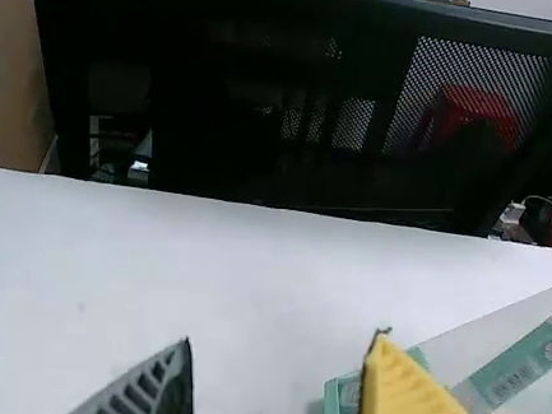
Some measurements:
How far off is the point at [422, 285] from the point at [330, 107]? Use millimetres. 233 millimetres
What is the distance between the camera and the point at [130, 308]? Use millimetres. 406 millimetres
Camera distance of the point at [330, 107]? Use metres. 0.638 metres
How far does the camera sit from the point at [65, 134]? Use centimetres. 175.9 centimetres
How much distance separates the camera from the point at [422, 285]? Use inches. 19.7 inches
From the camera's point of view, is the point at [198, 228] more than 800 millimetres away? Nope
